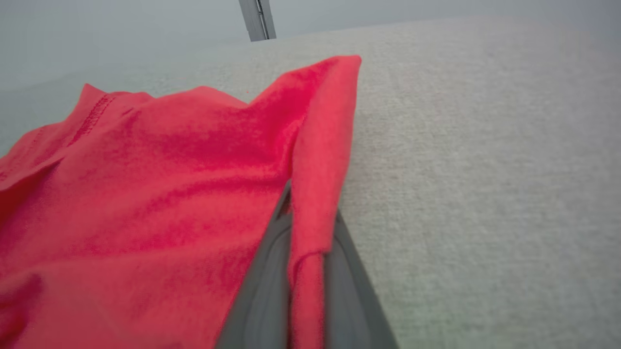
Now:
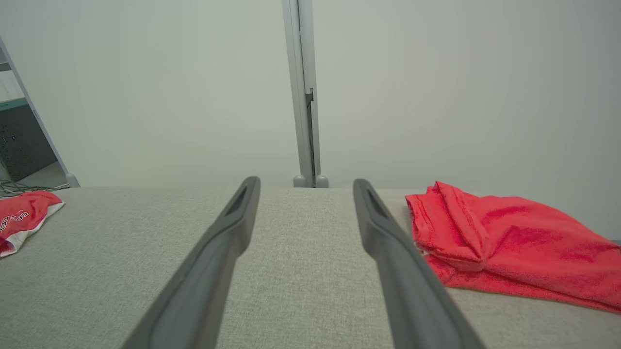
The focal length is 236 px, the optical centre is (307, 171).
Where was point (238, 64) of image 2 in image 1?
out of view
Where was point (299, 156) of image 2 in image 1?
[243, 19]
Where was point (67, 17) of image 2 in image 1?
out of view
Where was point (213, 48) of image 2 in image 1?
out of view
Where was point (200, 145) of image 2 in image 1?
[110, 24]
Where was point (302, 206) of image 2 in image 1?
[232, 56]
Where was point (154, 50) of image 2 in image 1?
out of view
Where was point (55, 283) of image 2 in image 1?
out of view
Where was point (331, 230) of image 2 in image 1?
[269, 73]
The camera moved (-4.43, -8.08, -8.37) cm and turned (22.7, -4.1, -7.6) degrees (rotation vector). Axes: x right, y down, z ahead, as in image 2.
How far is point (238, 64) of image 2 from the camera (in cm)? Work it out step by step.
Same point in image 1: out of view, so can't triangulate
Depth by eye: about 61.5 cm
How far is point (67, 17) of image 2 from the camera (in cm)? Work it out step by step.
Same point in image 1: out of view, so can't triangulate
Depth by eye: about 64.0 cm
